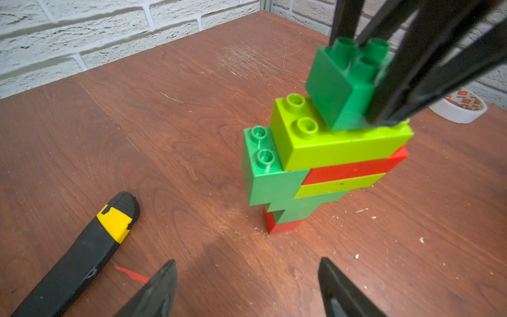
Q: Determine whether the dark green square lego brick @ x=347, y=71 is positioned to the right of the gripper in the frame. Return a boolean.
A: true
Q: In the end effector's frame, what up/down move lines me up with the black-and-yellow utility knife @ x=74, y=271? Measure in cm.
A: For the arm to point straight at the black-and-yellow utility knife @ x=74, y=271, its up/down shift in gripper coordinates is 6.8cm down.
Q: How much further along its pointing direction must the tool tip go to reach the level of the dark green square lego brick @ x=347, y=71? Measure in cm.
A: Counting only the direction the gripper points, the dark green square lego brick @ x=347, y=71 is ahead of the jaw tips by 1.5cm.
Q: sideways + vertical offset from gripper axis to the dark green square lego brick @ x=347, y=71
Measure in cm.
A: In gripper coordinates, pointing the fingers straight at the dark green square lego brick @ x=347, y=71 calls for a shift of 3.8cm right and 8.7cm up.
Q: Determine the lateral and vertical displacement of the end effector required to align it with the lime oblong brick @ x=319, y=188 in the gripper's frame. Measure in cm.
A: The sideways and vertical offset from the gripper's axis to the lime oblong brick @ x=319, y=188 is 4.3cm right and 2.5cm up.
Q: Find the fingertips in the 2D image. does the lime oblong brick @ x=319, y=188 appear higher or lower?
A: The lime oblong brick @ x=319, y=188 is higher in the 2D image.
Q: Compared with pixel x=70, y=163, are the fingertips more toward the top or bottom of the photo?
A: The fingertips are nearer the bottom of the photo than pixel x=70, y=163.
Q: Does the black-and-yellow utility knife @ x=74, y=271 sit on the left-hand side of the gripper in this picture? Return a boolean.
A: true
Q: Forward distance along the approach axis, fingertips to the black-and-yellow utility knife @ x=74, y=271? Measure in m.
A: The fingertips would draw level with the black-and-yellow utility knife @ x=74, y=271 after a forward move of 0.041m.
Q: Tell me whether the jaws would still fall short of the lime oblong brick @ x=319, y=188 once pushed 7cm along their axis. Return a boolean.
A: false
